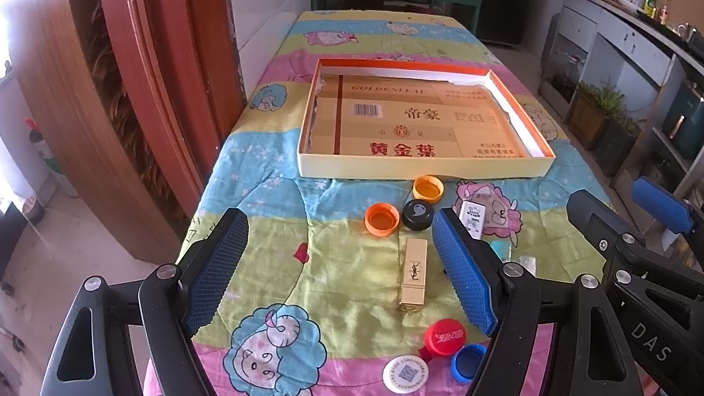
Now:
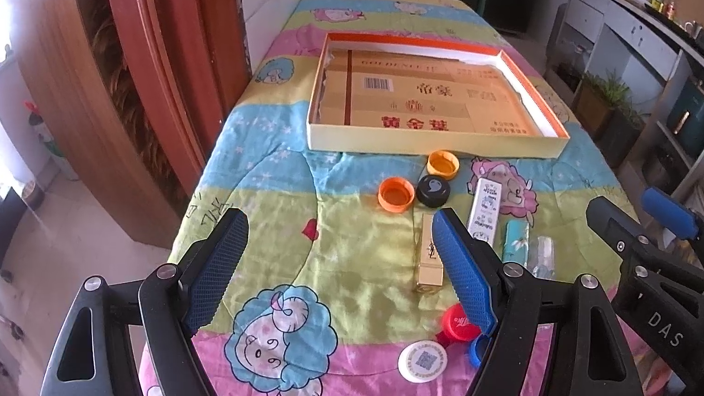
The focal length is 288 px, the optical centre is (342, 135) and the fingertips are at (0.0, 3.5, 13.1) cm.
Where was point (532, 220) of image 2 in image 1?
[516, 239]
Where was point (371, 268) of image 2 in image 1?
[358, 289]
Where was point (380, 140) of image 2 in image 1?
[368, 167]
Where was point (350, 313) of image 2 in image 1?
[338, 330]
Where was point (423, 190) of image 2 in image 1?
[407, 215]
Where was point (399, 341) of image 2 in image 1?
[384, 355]
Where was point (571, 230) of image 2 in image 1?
[556, 248]
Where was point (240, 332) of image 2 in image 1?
[237, 347]
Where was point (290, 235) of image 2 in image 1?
[283, 258]
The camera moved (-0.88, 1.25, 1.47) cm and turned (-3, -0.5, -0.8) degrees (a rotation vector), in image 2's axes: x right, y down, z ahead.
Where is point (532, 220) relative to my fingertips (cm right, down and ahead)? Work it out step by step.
In image 1: (516, 239)
Lens distortion: too large to triangulate
Estimated depth ≈ 21.8 cm
Right of the camera ≈ 17.9 cm
Down from the camera ≈ 8.0 cm
Offset = (right, down, depth) - fingertips = (17.9, 8.0, 21.8) - (0.0, 3.5, 13.1) = (17.9, 4.5, 8.7) cm
Between the fingers? no
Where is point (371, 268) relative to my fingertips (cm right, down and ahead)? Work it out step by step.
In image 1: (358, 289)
Lens distortion: too large to triangulate
Estimated depth ≈ 19.2 cm
Right of the camera ≈ 2.1 cm
Down from the camera ≈ 9.7 cm
Offset = (right, down, depth) - fingertips = (2.1, 9.7, 19.2) - (0.0, 3.5, 13.1) = (2.1, 6.2, 6.1) cm
Between the fingers? no
